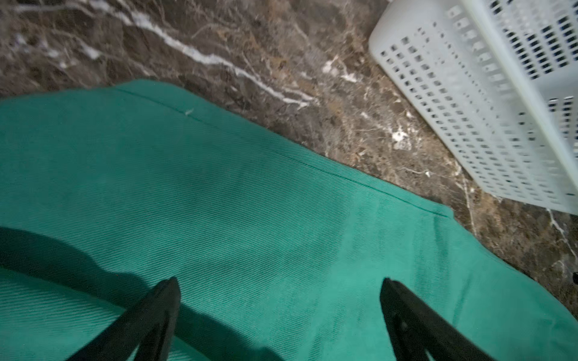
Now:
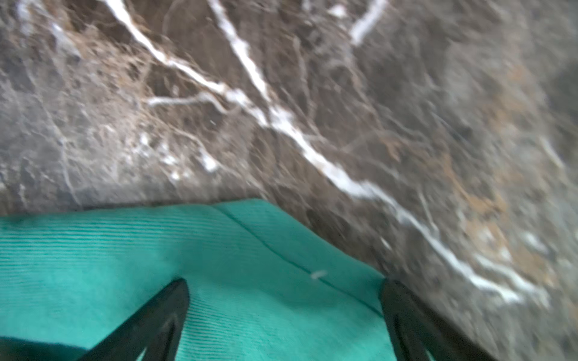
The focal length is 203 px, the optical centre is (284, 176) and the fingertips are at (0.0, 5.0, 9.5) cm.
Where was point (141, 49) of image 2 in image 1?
out of view
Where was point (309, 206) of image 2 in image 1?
[180, 74]
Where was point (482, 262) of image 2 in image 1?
[286, 90]
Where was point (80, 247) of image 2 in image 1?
out of view
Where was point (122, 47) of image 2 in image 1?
out of view
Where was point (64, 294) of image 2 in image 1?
out of view
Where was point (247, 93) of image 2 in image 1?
[109, 2]
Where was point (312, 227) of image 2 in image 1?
[185, 86]
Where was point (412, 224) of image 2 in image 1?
[245, 76]
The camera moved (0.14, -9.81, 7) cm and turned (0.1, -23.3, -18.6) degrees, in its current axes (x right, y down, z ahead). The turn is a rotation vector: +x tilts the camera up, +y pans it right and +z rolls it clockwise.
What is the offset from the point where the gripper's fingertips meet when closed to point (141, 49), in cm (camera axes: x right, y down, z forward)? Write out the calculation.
Same point in image 1: out of view, so can't triangulate
Depth by eye ≈ 9.9 cm
Right of the camera ≈ -7.1 cm
Down from the camera ≈ -5.9 cm
Offset = (right, down, depth) − fingertips = (-7.1, -5.9, 9.9) − (0.0, 5.0, 9.5) = (-7.1, -10.9, 0.4) cm
Is that point where the fingertips would close? no
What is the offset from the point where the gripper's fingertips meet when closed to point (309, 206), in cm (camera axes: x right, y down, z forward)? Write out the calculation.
Same point in image 1: (180, 74)
Lens distortion: small
Without the rotation = (180, 74) rotated by (-0.1, 23.3, 18.6) degrees = (303, 70)
Shift in y = 70 − 206 = -136 px
Pixels from centre = 70 − 176 = -106 px
Depth = (focal length × move down − pixels from centre × move ahead) ÷ shift = (203 × (-9.81) − (-106) × 7) ÷ (-136) = (-1991.43 − (-742)) ÷ (-136) = -1249.43 ÷ (-136) = 9.2 cm
Right of the camera = (x − centre x) × depth ÷ focal length = (309 − 284) × 9.2 ÷ 203 = 1.1 cm
Down from the camera = (y − centre y) × depth ÷ focal length = (206 − 176) × 9.2 ÷ 203 = 1.4 cm
Offset = (right, down, depth) − fingertips = (1.1, 1.4, 9.2) − (0.0, 5.0, 9.5) = (1.1, -3.6, -0.3) cm
Is that point where the fingertips would close? no
